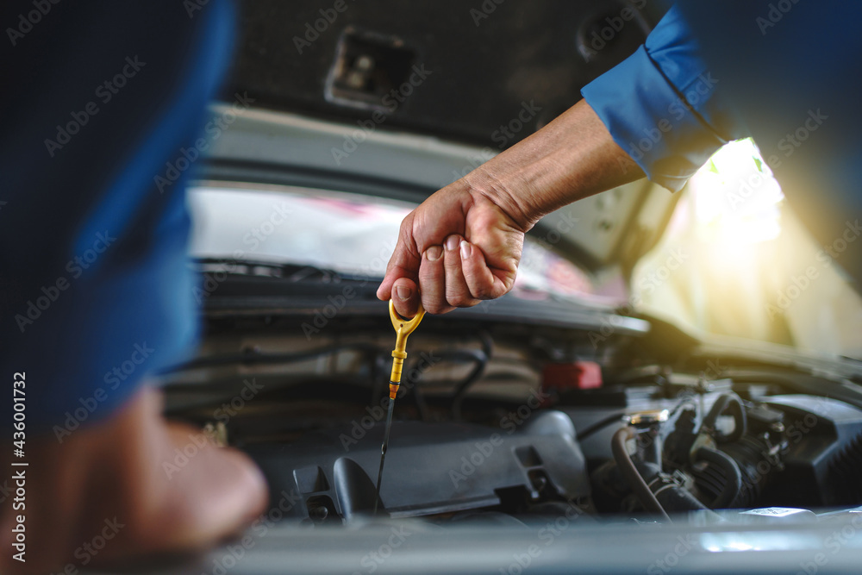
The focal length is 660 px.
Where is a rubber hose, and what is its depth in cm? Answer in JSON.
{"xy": [634, 471], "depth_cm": 76.7}
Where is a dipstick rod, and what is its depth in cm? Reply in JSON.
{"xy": [395, 379], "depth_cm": 71.0}
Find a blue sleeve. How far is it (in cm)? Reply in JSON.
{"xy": [665, 105], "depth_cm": 69.9}
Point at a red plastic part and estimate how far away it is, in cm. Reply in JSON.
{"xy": [572, 376], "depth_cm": 107.8}
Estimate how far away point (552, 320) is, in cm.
117.8
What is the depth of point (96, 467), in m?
0.391
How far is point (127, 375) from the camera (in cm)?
40.0
